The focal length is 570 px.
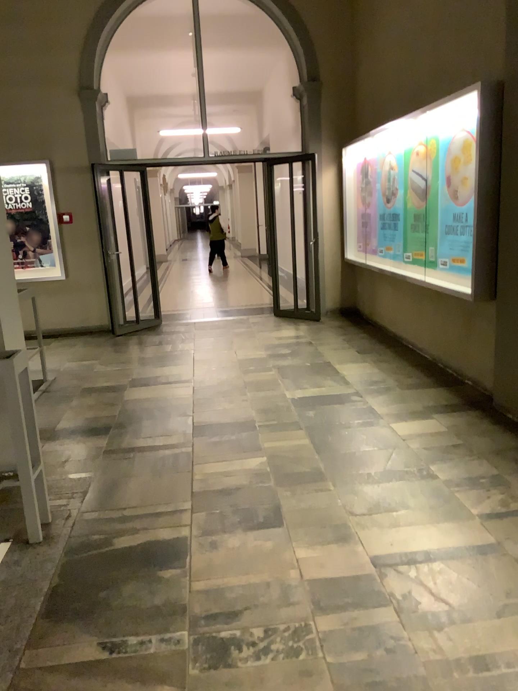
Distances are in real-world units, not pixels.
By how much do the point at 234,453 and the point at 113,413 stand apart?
1.27 m

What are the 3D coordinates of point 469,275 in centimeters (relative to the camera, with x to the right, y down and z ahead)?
(152, -45, 411)

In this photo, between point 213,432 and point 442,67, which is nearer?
point 213,432

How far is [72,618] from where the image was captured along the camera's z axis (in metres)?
2.15

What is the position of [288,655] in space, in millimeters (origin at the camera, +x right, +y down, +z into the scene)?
(103, 1057, 1897)

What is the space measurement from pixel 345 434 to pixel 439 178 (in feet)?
8.06

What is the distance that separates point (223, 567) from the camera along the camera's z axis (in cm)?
241

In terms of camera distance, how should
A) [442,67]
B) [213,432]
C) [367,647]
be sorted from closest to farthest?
[367,647]
[213,432]
[442,67]

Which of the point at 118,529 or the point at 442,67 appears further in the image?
the point at 442,67

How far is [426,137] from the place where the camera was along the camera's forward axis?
16.1 ft

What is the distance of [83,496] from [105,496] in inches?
4.6

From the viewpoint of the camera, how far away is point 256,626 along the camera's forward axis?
205 cm

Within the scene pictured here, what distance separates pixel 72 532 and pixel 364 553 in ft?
4.50

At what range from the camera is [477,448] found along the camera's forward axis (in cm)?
339

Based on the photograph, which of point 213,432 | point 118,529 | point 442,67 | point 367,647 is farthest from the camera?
point 442,67

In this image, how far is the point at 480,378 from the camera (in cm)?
421

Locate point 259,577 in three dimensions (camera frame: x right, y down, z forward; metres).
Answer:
(0.00, 0.98, 2.32)

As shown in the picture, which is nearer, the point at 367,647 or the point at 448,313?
the point at 367,647

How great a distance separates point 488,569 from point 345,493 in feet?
2.73

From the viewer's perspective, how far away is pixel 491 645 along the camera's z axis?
1.90 meters

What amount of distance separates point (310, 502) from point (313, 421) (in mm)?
1122

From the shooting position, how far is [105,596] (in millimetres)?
2262

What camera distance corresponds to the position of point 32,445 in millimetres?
2682
